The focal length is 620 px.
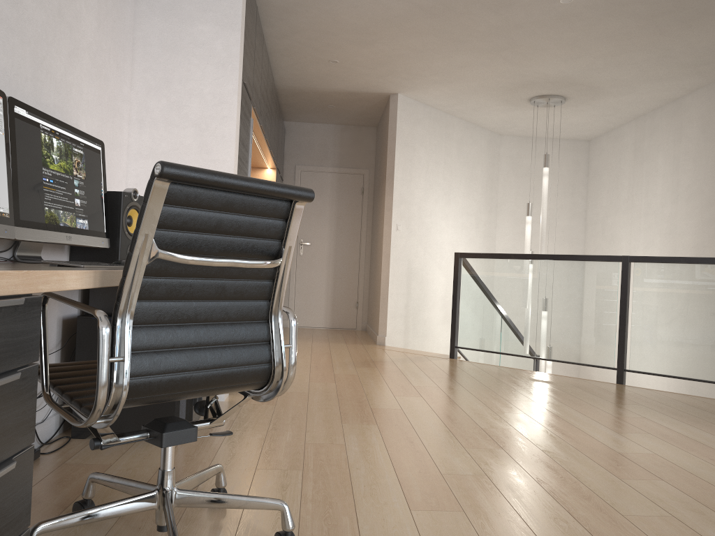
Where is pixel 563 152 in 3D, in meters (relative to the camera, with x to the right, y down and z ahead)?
(2.78, -1.56, 8.36)

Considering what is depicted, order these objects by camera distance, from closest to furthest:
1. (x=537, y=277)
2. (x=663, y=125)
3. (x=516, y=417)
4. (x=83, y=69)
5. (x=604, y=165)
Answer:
(x=83, y=69), (x=516, y=417), (x=537, y=277), (x=663, y=125), (x=604, y=165)

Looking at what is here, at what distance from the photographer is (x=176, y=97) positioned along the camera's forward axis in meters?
3.52

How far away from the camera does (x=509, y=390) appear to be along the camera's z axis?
4311 millimetres

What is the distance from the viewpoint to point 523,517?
2.02 metres

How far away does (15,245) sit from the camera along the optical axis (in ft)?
7.41

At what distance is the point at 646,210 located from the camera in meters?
6.84

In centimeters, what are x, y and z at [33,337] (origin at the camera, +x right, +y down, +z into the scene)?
(-59, 13, 113)

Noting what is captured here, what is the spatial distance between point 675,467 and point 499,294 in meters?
2.95

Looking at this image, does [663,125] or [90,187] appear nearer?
[90,187]

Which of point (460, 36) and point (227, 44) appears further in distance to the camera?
point (460, 36)

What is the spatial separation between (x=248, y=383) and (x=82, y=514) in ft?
1.65

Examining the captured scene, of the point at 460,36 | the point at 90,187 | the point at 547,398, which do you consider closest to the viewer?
the point at 90,187

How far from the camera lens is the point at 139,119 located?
3.51 metres

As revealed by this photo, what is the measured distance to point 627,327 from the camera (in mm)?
4822

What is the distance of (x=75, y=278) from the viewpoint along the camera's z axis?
4.29 feet

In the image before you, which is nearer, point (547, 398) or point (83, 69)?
point (83, 69)

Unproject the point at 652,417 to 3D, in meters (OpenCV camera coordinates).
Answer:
(1.74, 0.88, 3.65)

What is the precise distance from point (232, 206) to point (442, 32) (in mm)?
3912

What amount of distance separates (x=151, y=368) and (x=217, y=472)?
0.64m

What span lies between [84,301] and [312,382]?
1756 millimetres

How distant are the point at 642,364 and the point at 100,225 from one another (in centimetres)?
399

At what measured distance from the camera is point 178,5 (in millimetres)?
3526
